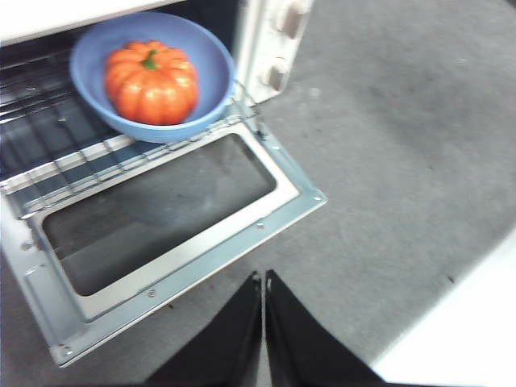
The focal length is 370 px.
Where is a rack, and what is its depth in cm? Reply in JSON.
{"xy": [60, 152], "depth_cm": 38.2}
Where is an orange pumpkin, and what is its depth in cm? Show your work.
Pixel: (151, 76)
Opposite edges: (105, 82), (196, 82)
Apparent size = 196 - 105 = 91 px
Real size ≈ 7.6 cm
Depth = focal length × real size / apparent size = 370 × 7.6 / 91 = 30.9 cm
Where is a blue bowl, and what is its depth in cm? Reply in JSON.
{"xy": [212, 60], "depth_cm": 36.3}
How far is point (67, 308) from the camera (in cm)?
30.0
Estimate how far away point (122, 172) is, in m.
0.373
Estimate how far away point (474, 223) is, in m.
0.487
